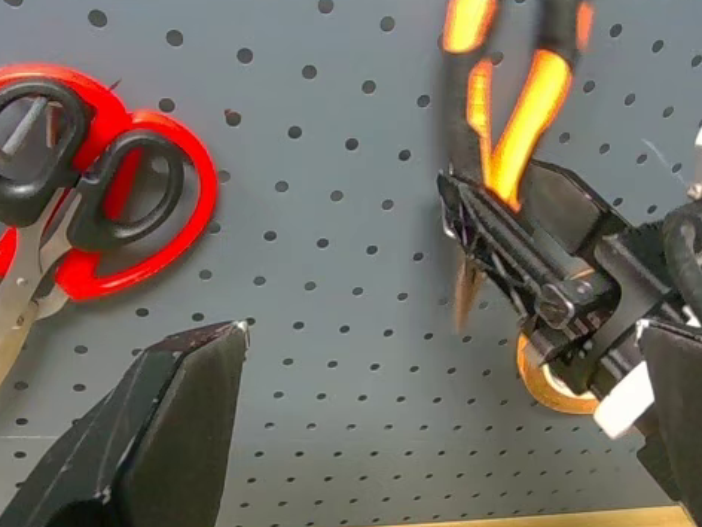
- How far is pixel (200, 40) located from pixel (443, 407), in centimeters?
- about 24.0 centimeters
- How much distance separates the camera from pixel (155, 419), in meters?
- about 0.071 meters
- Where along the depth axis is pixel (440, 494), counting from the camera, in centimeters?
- about 38.1 centimeters
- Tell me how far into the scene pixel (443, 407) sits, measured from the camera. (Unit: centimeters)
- about 34.9 centimeters
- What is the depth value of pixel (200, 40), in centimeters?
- about 21.8 centimeters
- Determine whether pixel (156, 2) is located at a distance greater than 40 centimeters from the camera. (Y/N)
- N
